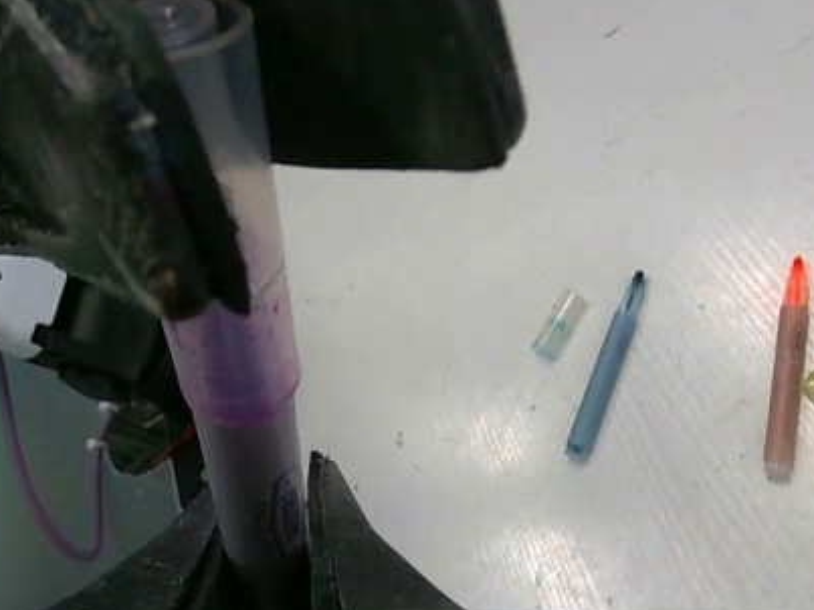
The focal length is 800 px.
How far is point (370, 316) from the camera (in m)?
0.529
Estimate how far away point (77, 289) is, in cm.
47.1
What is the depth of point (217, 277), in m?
0.046
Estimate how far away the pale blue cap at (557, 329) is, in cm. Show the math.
Physical size ≈ 4.2 cm
Opposite edges: (541, 358), (579, 293)
Size in pixels = √((579 − 541)² + (358 − 293)²) = 75 px
Distance = focal length × physical size ÷ size in pixels = 800 × 4.2 ÷ 75 = 44.8 cm
